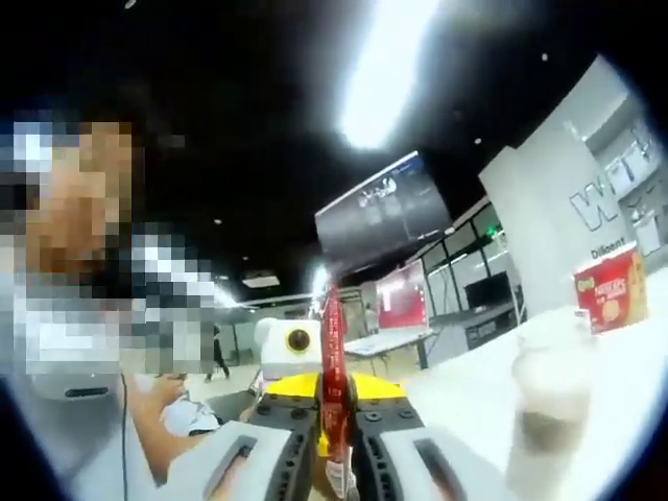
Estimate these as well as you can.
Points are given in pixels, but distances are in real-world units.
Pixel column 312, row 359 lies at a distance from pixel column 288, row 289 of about 4.79 m.
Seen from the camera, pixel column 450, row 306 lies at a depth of 4.24 m.
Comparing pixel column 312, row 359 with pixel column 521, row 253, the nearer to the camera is pixel column 312, row 359.
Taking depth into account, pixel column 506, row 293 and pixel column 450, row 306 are 2.01 m apart.
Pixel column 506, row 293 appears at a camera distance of 2.29 m.
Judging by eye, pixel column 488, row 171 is 2.23 m from the camera.
